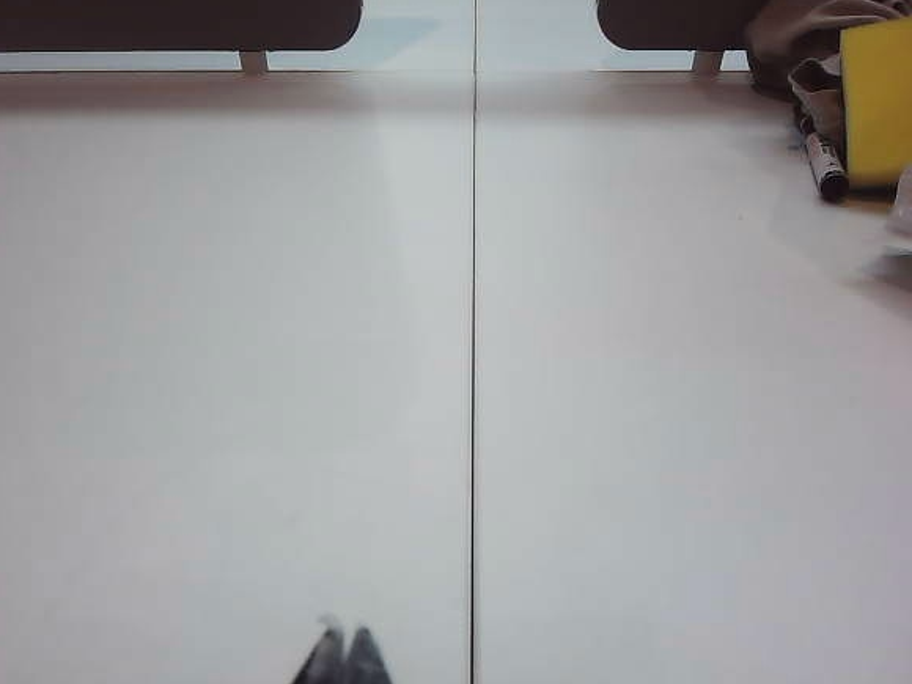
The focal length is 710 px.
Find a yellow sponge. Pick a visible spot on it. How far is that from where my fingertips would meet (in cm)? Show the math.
Where the fingertips would meet: at (351, 634), depth ≈ 9.6 cm
Yellow sponge: at (878, 47), depth ≈ 43.6 cm
Forward = object depth - fingertip depth = 43.6 - 9.6 = 34.0 cm
Right of the fingertips ≈ 29.0 cm
Down from the fingertips ≈ -22.6 cm
Straight-line distance = √(forward² + right² + down²) = √(34.0² + 29.0² + (-22.6)²) = 50.1 cm
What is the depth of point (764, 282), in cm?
36.7
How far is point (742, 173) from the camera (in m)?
0.470
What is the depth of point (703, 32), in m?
0.603
